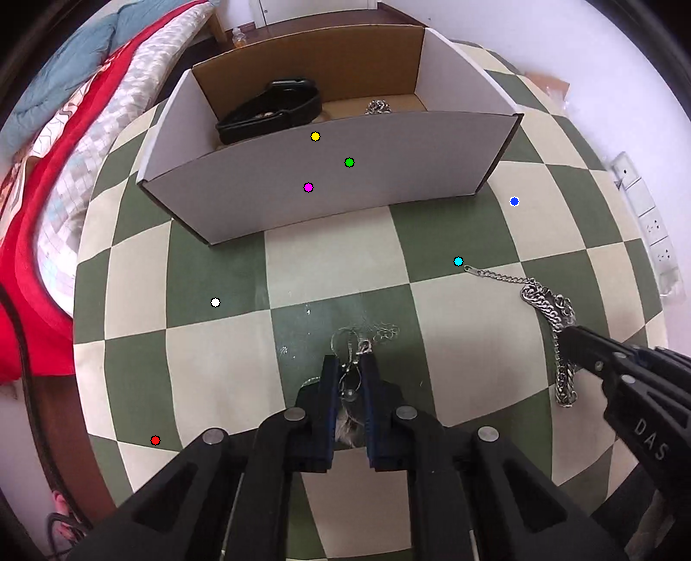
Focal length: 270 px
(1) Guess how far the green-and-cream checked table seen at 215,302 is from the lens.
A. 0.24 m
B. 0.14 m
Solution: B. 0.14 m
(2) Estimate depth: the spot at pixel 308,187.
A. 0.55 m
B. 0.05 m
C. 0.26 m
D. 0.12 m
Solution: D. 0.12 m
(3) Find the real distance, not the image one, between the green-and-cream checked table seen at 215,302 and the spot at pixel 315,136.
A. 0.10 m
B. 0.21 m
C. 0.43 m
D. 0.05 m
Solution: A. 0.10 m
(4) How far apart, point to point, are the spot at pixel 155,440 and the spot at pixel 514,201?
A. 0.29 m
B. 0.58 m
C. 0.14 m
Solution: A. 0.29 m
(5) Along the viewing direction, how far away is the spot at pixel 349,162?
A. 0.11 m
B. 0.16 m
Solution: A. 0.11 m
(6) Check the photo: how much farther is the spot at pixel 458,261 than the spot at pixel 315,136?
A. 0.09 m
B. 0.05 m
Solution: B. 0.05 m
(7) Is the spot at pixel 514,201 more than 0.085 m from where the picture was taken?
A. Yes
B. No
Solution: A. Yes
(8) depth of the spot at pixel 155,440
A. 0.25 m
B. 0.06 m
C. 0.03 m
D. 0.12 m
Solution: D. 0.12 m
